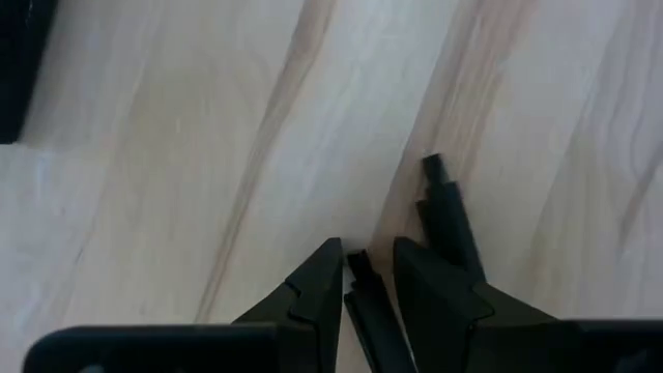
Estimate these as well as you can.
What's the distance from the claw tips to the dark pen? [mm]
That's about 20mm.

